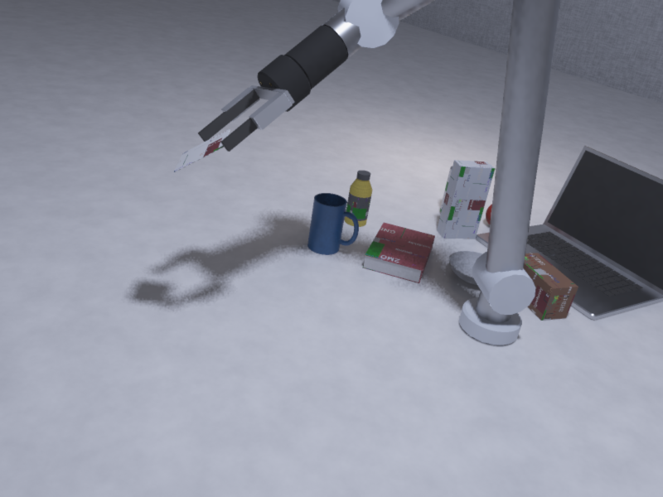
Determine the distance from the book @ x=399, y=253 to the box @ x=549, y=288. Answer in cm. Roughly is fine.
29

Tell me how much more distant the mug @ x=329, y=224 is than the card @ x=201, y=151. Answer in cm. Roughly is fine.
36

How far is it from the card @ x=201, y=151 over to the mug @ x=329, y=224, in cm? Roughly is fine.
41

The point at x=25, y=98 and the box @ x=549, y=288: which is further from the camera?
point at x=25, y=98

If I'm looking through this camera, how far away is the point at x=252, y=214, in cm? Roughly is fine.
138

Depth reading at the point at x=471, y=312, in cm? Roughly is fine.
108

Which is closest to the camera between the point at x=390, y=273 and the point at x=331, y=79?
point at x=390, y=273

